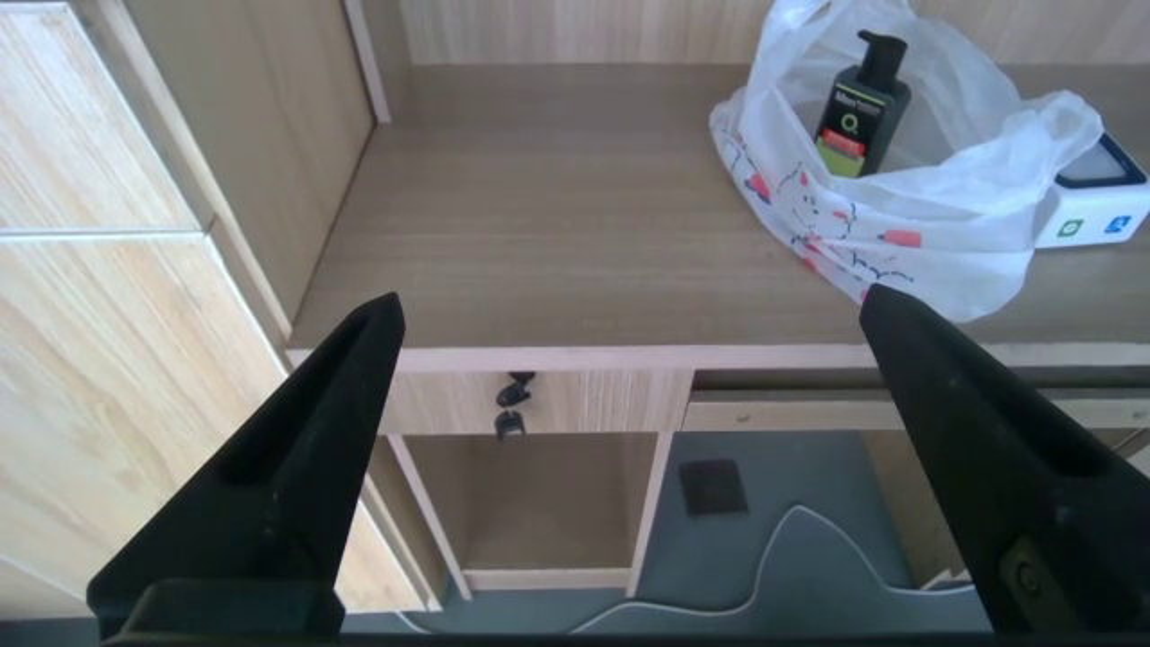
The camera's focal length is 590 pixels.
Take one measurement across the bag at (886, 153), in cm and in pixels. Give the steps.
Real span ≈ 26.3 cm
Edge pixels: (749, 78), (1039, 238)
Span in pixels = √((1039 - 749)² + (238 - 78)²) = 331 px
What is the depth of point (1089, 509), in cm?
7.2
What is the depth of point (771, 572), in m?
1.047
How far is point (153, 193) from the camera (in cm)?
33.7
